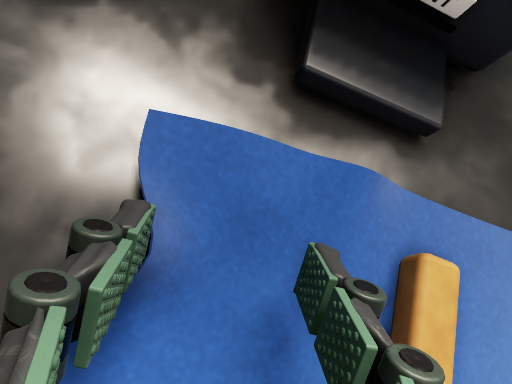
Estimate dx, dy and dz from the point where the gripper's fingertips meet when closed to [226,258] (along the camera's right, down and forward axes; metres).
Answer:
(-0.004, 0.003, 0.051)

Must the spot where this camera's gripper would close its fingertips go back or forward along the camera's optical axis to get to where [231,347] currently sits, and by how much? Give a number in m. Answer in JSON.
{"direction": "forward", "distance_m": 0.039}

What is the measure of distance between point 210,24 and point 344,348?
201 millimetres

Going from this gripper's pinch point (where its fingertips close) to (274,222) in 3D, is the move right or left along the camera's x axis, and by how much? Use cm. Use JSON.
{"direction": "right", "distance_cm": 2.1}

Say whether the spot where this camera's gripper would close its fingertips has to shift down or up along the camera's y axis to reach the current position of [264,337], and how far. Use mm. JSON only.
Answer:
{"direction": "down", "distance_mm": 41}

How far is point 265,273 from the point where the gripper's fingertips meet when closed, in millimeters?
59

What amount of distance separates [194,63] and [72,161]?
0.286ft

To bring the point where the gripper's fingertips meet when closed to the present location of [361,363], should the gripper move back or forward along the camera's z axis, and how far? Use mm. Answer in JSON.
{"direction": "back", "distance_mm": 48}

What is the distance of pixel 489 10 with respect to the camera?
0.27 m

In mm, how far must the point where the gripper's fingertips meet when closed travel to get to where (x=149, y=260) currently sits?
39

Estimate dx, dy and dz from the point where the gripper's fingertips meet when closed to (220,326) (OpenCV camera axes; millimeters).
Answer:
(-6, 34, 40)

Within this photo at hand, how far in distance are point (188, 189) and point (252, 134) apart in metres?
0.05

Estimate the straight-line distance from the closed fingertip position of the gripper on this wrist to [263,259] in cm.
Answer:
6.0

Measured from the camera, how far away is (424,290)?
22.7cm

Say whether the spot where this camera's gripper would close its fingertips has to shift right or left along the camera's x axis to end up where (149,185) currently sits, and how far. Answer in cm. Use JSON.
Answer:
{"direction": "left", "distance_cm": 3.9}

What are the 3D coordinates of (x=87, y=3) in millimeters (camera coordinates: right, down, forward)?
(-90, -100, 233)

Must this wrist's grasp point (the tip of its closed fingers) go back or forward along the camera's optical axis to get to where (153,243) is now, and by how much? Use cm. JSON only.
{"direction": "forward", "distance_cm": 2.0}

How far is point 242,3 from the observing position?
10.68 inches

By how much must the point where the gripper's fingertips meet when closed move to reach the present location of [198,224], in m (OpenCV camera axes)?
(-0.017, -0.014, 0.048)

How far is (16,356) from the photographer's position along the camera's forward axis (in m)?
0.09
